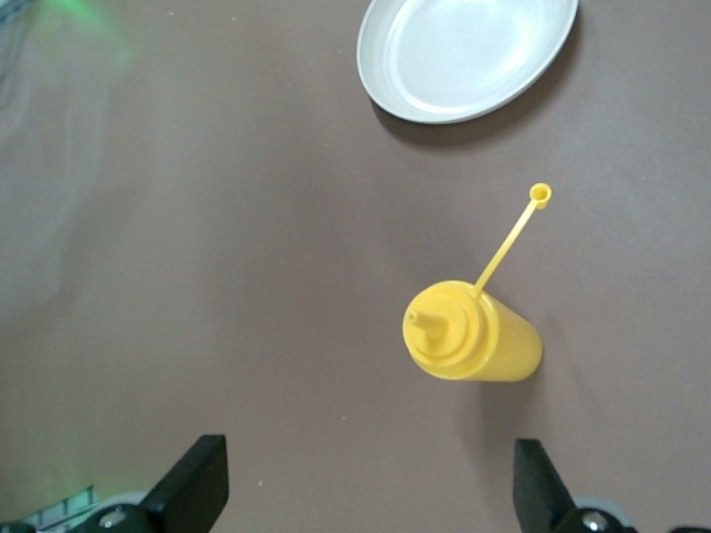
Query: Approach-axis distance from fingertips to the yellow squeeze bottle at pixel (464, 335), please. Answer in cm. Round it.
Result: 5 centimeters
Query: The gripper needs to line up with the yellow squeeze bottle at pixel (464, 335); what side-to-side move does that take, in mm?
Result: right by 36 millimeters
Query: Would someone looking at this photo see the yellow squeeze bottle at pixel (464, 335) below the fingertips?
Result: no
